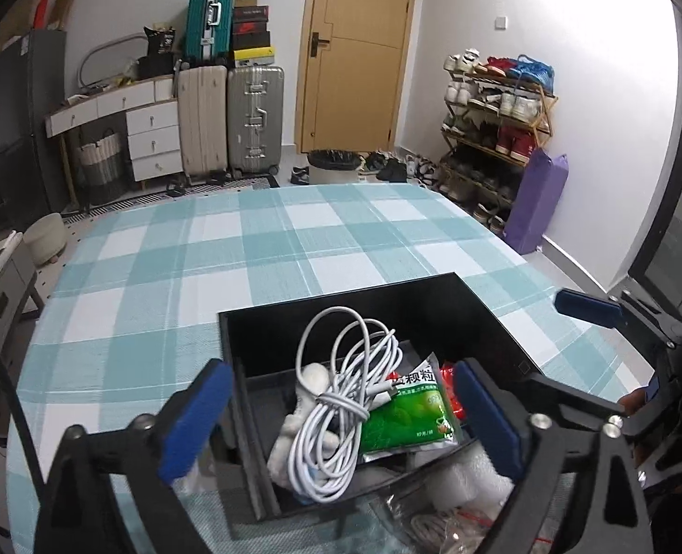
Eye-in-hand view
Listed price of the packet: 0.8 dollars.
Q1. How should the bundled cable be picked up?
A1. It should be grasped gently around the middle, where the loops are tied together, so that they do not come loose or snag.

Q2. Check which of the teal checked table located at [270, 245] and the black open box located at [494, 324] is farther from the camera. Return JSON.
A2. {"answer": "teal checked table"}

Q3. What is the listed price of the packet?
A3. The listed price of the packet is 0.8 dollars.

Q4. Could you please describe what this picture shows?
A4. The picture shows an open black box holding a bundled white cable and a green packet on a checked tabletop, with gripper parts in the foreground and suitcases, a door and a shoe rack in the background.

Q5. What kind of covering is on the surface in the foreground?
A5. The surface is covered with a checked cloth in teal and white.

